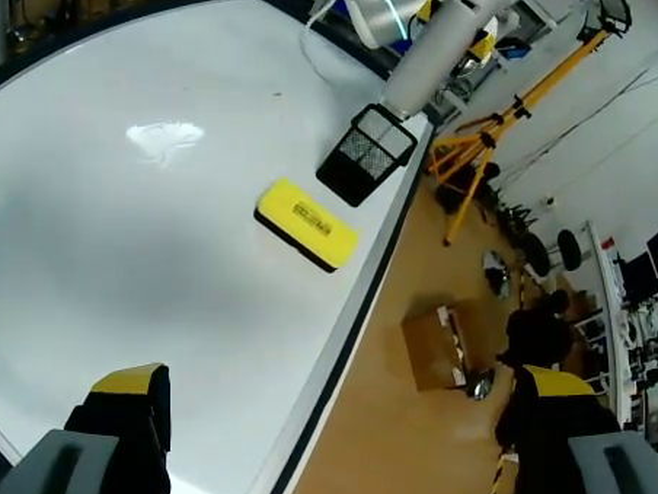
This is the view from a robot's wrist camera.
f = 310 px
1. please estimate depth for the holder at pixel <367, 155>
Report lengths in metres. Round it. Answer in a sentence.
The holder at pixel <367, 155> appears at a camera distance of 0.34 m.
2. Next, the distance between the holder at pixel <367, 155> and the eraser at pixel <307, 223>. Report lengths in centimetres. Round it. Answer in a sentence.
The real-world distance between the holder at pixel <367, 155> and the eraser at pixel <307, 223> is approximately 11 cm.
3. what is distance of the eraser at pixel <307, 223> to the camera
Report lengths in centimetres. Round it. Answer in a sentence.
The eraser at pixel <307, 223> lies at roughly 32 cm from the camera.
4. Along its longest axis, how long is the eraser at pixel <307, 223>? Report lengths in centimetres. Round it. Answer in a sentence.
The estimated length of the eraser at pixel <307, 223> is 11 cm.
